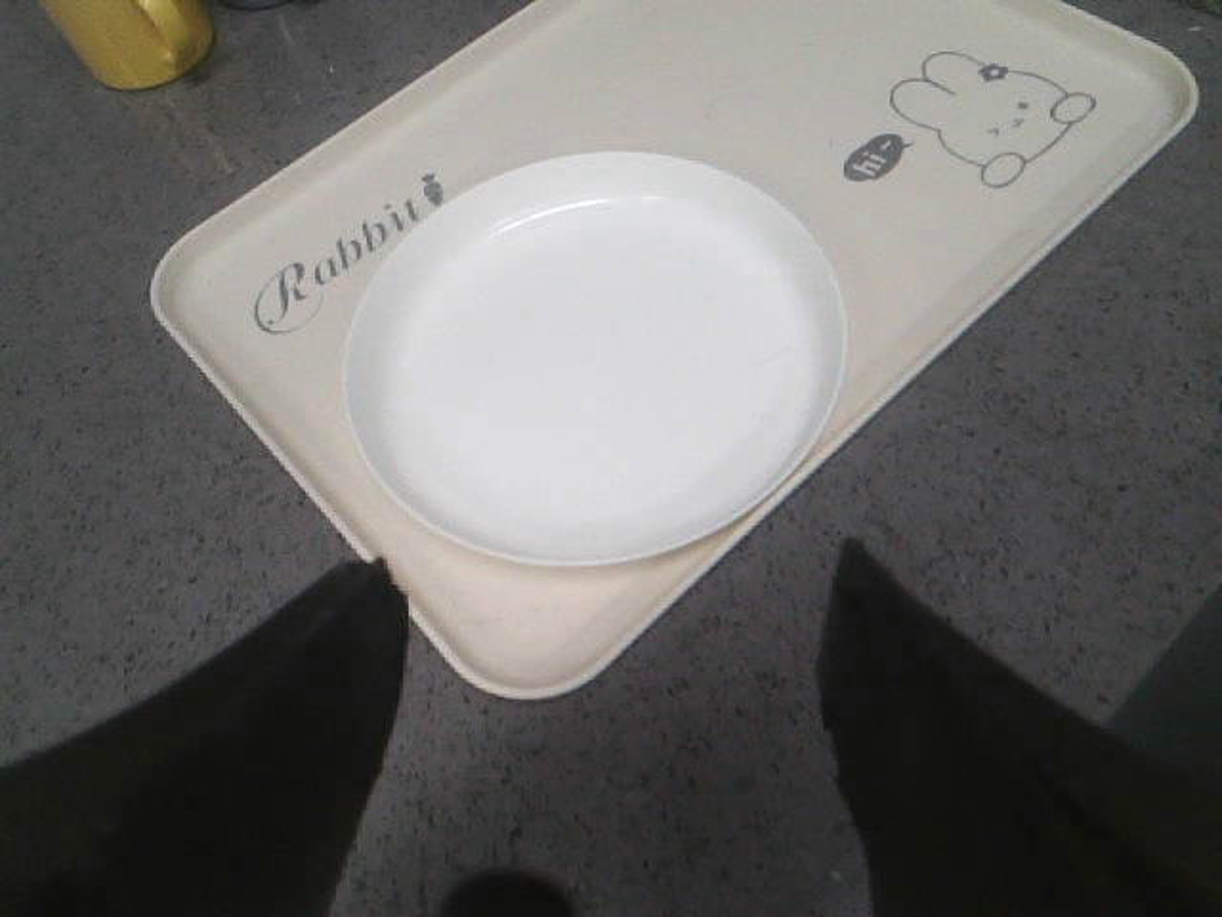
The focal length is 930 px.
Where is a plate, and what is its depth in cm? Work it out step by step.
Location: (596, 354)
Edge pixels: (346, 359), (844, 359)
Apparent size = 844 - 346 = 498 px
Physical size ≈ 18.1 cm
Distance = focal length · physical size / apparent size = 930 · 18.1 / 498 = 33.8 cm
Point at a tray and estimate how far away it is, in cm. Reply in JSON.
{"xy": [940, 138], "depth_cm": 39.6}
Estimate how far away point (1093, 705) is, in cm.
27.7
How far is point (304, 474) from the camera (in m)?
0.338
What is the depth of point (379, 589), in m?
0.109
